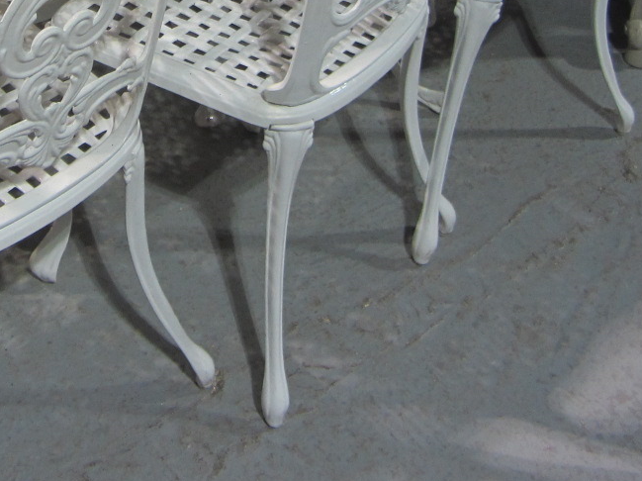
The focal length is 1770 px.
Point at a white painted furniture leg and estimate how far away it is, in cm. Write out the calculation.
Position in the image: (276, 251)
Opposite edges: (271, 428), (287, 128)
Size in pixels = sqrt((287 - 271)**2 + (428 - 128)**2) = 300 px
True size ~ 39.2 cm
Depth = focal length * true size / size in pixels = 1770 * 39.2 / 300 = 231.3 cm
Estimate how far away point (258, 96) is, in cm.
226.2
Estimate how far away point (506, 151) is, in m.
2.825
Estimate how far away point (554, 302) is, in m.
2.548
